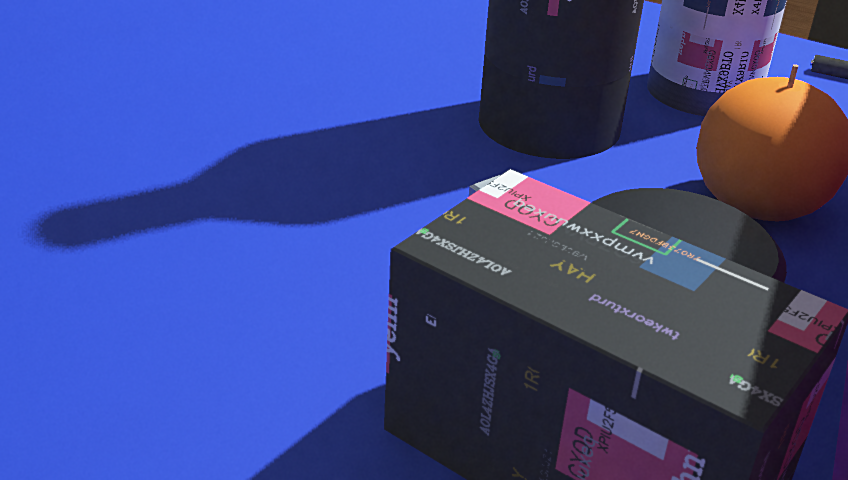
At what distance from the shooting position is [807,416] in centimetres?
30.7

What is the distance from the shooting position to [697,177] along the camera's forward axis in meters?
0.511

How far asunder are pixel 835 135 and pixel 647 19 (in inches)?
10.23

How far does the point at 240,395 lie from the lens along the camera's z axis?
36.6 cm

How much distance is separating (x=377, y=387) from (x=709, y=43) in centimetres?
28.7

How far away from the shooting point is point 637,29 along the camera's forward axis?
0.505 meters

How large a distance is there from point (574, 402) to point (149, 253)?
218 mm

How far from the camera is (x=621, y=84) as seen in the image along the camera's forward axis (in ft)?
1.680

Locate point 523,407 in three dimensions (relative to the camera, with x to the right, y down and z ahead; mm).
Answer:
(29, 50, 305)

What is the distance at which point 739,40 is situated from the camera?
0.542 meters

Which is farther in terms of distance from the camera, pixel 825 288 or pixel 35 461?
pixel 825 288

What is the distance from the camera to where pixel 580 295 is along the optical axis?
0.296 metres

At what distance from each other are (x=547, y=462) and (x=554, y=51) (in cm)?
23.9

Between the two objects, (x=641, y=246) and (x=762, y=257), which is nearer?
(x=641, y=246)

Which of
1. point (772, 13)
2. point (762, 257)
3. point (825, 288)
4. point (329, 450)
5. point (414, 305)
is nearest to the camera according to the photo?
point (414, 305)

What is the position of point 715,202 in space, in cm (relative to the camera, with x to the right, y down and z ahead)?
(12.0, -1.5, 42.4)

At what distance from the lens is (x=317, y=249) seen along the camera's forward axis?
0.444m

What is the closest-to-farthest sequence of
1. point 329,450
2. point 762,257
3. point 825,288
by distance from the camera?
point 329,450, point 762,257, point 825,288

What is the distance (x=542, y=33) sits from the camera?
48.5cm

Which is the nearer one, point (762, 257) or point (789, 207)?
point (762, 257)

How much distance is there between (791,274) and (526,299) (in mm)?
200

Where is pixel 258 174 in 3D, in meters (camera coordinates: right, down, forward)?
(-0.079, -0.031, 0.493)
